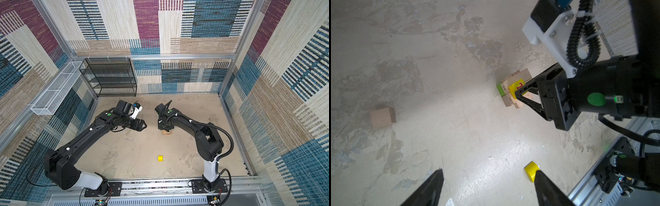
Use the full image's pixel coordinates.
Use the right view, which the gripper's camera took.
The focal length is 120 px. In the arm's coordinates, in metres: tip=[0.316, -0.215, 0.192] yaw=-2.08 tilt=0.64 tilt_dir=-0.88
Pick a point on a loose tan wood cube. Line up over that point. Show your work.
Loose tan wood cube: pixel (381, 117)
Going straight down, the gripper lands at: (467, 133)
Offset right in the picture ~ -0.157 m
Offset up in the picture ~ 0.035 m
Picture right, in the arm's axes = (cos(yaw), sin(yaw)) = (cos(-2.08), sin(-2.08)) = (-0.487, -0.873)
Picture up, in the arm's axes = (-sin(yaw), cos(yaw)) = (0.873, -0.487)
Move = offset right * picture right + offset up * picture up = -0.157 * (-0.487, -0.873) + 0.035 * (0.873, -0.487) = (0.107, 0.120) m
Goal = tip + move = (0.316, -0.215) + (0.107, 0.120) = (0.423, -0.095) m
Distance to move = sqrt(0.107**2 + 0.120**2) = 0.161 m
Already lined up (within 0.02 m)? 0.161 >= 0.02, so no
